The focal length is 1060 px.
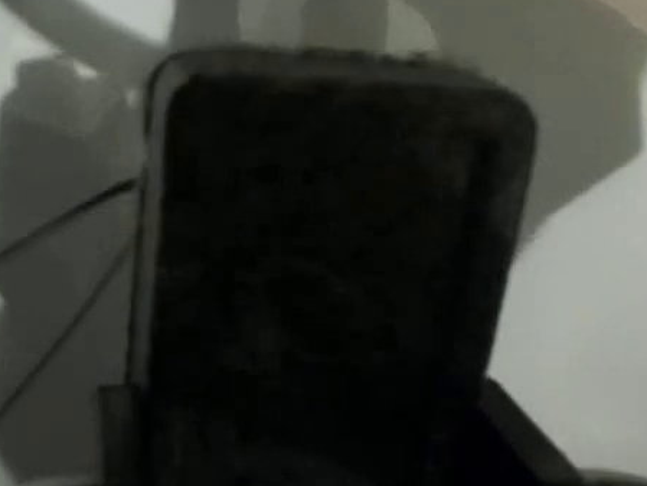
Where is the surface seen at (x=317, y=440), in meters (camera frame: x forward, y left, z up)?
(0.156, 0.001, -0.029)

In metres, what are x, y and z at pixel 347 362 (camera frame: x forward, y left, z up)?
(0.156, -0.003, -0.017)

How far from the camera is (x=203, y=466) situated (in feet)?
0.498

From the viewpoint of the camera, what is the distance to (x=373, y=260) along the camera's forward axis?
0.155 meters

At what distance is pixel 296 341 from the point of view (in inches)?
6.06

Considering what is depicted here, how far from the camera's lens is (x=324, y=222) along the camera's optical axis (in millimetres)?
153

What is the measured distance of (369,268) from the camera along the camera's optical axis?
6.11 inches

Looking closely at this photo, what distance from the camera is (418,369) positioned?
0.158 metres

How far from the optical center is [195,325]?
0.150 metres

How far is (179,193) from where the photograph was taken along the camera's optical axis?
14.8cm

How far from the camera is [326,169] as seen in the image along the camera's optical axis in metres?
0.152

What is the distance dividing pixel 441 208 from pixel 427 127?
1.2 cm

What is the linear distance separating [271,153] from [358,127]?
0.012m

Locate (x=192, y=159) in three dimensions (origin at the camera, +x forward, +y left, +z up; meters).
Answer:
(0.148, 0.018, 0.012)
